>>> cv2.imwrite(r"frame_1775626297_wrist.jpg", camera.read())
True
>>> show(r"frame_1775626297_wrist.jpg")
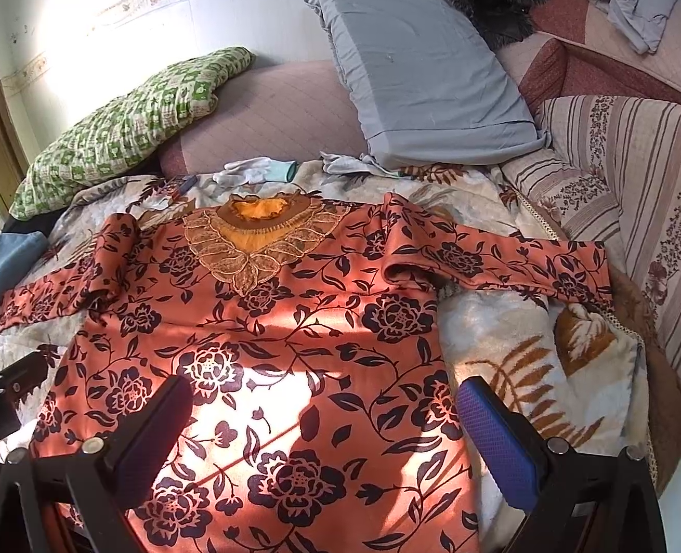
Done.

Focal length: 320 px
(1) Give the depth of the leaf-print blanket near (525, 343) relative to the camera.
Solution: 26.2 cm
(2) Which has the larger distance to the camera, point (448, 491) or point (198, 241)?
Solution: point (198, 241)
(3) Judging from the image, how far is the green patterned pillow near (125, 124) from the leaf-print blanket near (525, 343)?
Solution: 81.5 cm
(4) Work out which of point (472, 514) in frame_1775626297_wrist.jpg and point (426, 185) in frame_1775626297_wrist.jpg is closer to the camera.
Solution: point (472, 514) in frame_1775626297_wrist.jpg
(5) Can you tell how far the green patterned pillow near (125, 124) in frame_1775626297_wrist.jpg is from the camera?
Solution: 53.6 cm
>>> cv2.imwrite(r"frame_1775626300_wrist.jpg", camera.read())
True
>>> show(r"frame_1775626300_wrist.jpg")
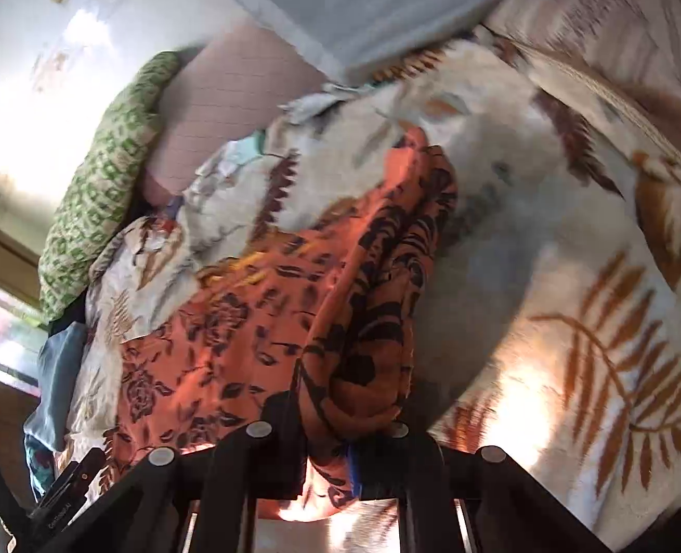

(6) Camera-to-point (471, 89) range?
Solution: 31.1 cm
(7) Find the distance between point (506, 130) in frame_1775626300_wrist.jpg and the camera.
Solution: 26.5 cm
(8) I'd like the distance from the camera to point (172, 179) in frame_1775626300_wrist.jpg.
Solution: 59.5 cm
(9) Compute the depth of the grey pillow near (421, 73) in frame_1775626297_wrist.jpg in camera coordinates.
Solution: 51.1 cm
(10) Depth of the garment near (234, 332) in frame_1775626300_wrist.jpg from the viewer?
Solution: 28.9 cm
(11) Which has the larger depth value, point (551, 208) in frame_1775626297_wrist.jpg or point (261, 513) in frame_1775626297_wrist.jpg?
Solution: point (551, 208) in frame_1775626297_wrist.jpg
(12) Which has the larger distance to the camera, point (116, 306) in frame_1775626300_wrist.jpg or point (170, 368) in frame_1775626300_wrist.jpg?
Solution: point (116, 306) in frame_1775626300_wrist.jpg
